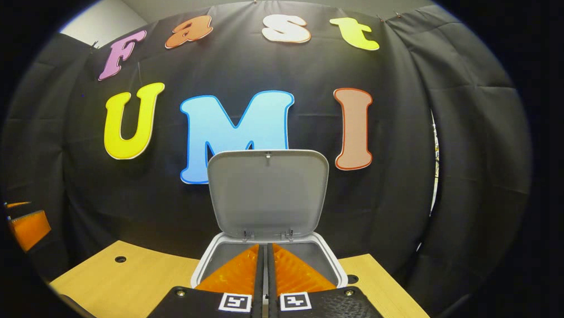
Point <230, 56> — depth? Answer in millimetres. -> 484 millimetres
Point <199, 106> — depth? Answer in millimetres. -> 462 millimetres
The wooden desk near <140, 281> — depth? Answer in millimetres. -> 296 millimetres
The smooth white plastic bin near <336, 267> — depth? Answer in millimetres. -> 200 millimetres
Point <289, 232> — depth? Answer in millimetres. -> 303 millimetres
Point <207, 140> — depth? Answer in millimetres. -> 465 millimetres
